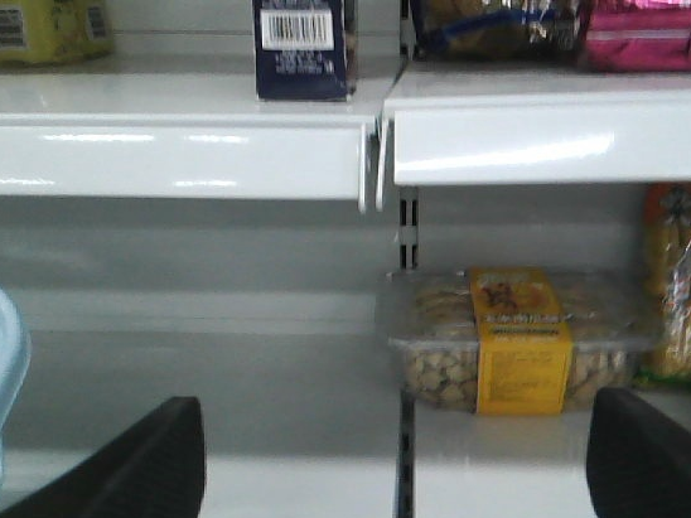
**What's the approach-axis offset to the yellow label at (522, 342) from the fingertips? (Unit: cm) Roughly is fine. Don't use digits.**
thirty-five centimetres

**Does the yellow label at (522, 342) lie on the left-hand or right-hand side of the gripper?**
right

